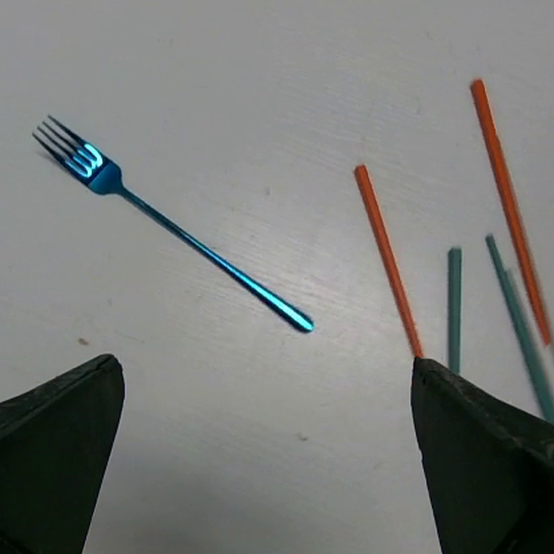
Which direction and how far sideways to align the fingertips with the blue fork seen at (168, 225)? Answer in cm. Left 7.1 centimetres.
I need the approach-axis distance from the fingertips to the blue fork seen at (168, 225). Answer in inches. ~6.8 inches.
